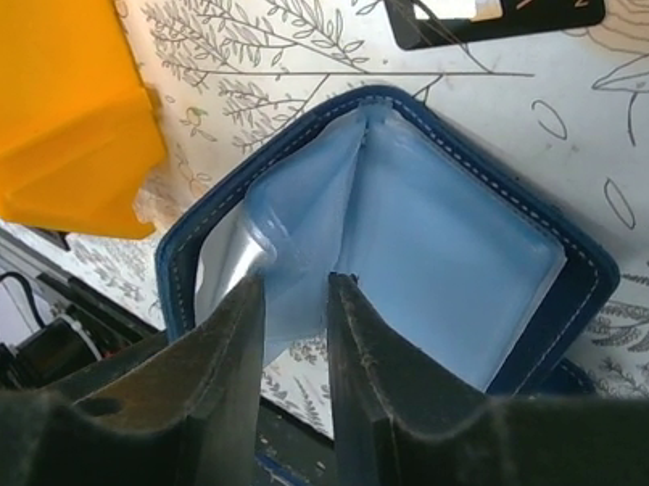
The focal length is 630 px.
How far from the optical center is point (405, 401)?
77 mm

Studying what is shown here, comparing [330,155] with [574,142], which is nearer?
[574,142]

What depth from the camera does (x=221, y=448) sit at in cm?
8.2

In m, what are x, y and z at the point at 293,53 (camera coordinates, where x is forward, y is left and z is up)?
(0.190, 0.009, 0.058)

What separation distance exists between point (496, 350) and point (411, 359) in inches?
3.72

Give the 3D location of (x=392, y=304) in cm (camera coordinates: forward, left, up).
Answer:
(19.3, -2.0, -1.8)

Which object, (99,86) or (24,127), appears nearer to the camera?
(24,127)

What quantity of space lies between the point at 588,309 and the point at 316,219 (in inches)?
2.84

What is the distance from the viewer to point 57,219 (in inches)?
9.50

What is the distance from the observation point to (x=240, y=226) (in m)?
0.146

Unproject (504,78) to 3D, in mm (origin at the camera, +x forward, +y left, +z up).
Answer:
(146, -42, 38)

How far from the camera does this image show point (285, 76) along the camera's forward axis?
0.650ft

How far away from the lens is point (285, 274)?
157 millimetres

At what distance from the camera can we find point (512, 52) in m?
0.141

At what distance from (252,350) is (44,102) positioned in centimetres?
15.5

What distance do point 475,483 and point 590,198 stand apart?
0.398 ft

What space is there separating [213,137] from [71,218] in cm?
6.5

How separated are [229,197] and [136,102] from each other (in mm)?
124

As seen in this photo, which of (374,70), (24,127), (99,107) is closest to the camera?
(374,70)

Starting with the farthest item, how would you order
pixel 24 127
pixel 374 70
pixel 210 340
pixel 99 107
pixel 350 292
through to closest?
pixel 99 107
pixel 24 127
pixel 374 70
pixel 350 292
pixel 210 340

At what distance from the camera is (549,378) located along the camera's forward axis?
18.3cm

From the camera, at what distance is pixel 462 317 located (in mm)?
183

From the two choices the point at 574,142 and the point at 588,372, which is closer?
the point at 574,142
